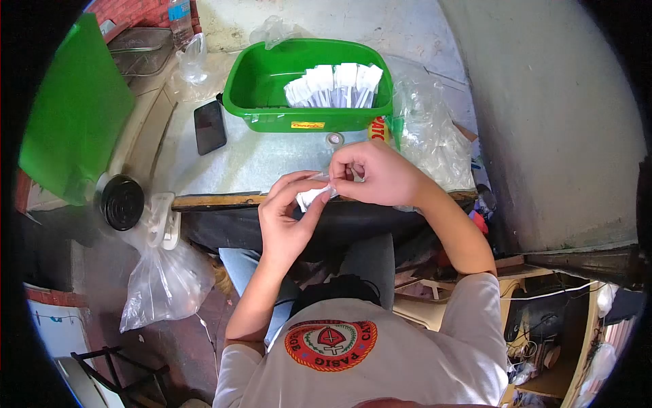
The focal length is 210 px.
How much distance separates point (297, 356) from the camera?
0.24m

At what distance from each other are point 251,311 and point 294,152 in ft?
1.16

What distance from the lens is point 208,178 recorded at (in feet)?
1.36

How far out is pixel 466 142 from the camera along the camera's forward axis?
1.598ft

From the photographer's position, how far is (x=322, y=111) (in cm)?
37.1

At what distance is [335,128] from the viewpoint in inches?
19.02

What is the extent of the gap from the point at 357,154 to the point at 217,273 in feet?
3.39

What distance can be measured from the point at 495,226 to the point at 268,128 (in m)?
1.63

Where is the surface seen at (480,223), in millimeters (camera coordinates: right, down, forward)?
(881, 90, 1036)

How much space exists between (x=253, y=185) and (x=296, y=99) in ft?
0.79

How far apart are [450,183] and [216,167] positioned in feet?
1.88

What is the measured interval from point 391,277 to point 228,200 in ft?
1.76

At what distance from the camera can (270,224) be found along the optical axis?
0.811 feet

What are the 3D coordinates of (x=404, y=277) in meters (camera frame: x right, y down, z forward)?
(0.415, 0.407, 1.150)

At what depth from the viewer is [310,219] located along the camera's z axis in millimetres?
261

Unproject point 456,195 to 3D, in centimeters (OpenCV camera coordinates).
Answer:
(33.4, -3.7, 50.3)

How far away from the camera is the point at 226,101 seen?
346 mm

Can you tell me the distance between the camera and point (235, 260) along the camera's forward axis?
0.53 meters
